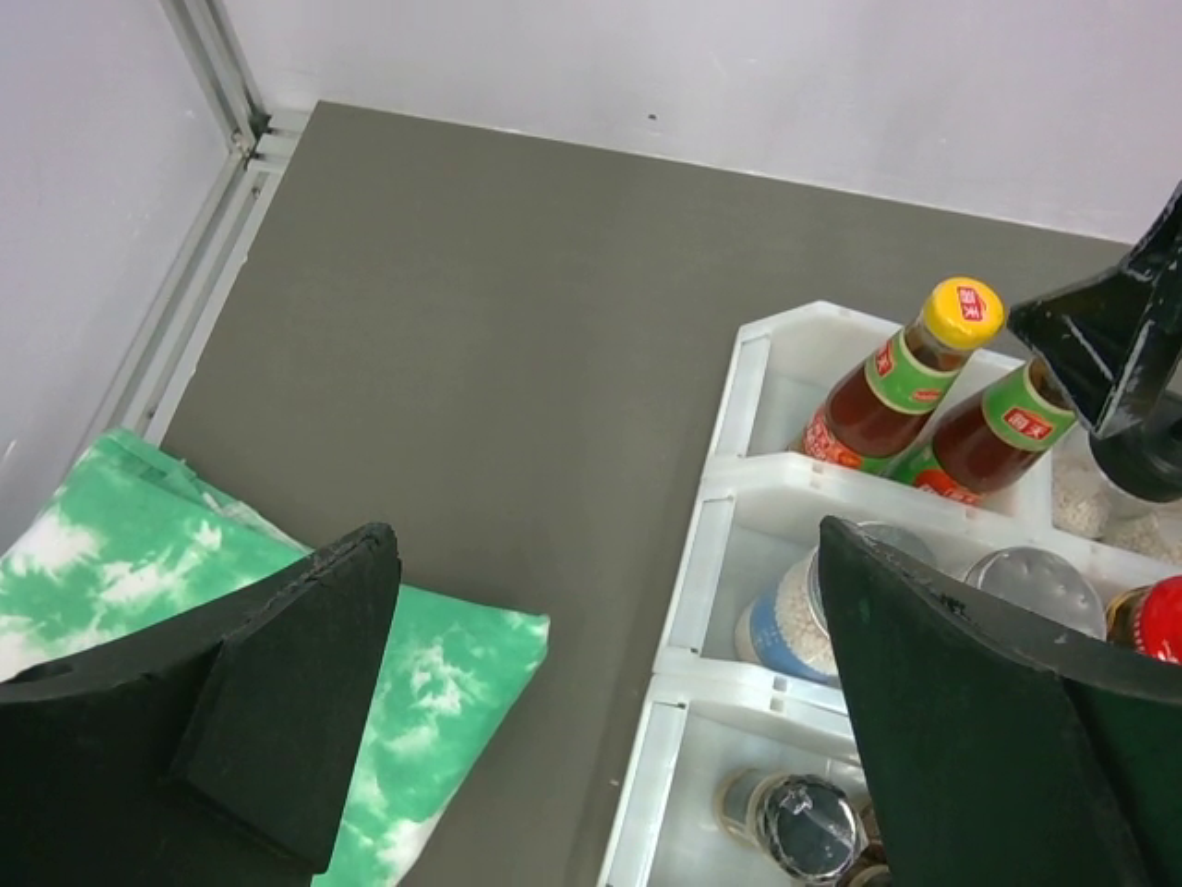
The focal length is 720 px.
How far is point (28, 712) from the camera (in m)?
0.056
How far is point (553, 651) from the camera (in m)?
0.425
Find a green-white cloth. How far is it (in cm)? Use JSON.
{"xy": [133, 544], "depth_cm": 38.3}
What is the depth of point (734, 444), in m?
0.450
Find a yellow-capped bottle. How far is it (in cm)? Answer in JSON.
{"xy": [872, 416], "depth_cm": 38.1}
